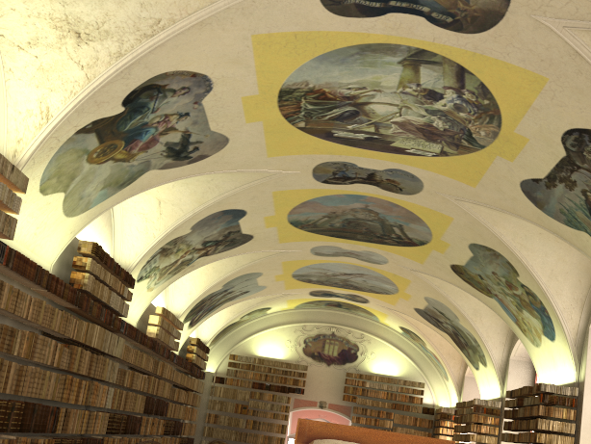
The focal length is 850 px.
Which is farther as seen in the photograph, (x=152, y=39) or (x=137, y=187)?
(x=137, y=187)

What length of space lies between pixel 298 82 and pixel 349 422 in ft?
83.0

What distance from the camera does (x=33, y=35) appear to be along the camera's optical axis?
11.7 metres

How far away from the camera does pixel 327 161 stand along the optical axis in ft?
58.2

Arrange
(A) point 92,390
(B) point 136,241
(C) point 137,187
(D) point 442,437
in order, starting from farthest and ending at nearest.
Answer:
(D) point 442,437, (B) point 136,241, (A) point 92,390, (C) point 137,187

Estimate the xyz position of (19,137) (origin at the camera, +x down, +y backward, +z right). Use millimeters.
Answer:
(-1205, -12469, -3944)

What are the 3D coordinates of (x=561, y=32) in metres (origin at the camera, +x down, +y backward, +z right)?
(-2.39, -10.78, 3.36)

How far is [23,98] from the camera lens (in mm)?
12281

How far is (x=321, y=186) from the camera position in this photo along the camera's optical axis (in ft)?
63.9

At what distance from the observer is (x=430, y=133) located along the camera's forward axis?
15337mm

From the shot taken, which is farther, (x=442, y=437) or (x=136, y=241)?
(x=442, y=437)

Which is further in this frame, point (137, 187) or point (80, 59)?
point (137, 187)

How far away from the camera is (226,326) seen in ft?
117

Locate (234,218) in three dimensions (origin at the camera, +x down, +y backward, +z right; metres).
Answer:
(-0.09, -21.18, -1.50)

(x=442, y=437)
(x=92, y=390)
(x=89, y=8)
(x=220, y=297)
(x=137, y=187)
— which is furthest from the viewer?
(x=442, y=437)

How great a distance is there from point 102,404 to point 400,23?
10910 mm

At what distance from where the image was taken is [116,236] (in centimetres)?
2001

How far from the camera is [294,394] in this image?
3669cm

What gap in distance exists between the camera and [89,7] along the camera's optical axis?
1124 centimetres

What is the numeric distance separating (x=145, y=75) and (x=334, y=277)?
61.0ft

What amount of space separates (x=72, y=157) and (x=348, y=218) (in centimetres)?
985

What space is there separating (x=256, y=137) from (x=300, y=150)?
1303mm

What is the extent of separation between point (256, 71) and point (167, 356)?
46.7ft
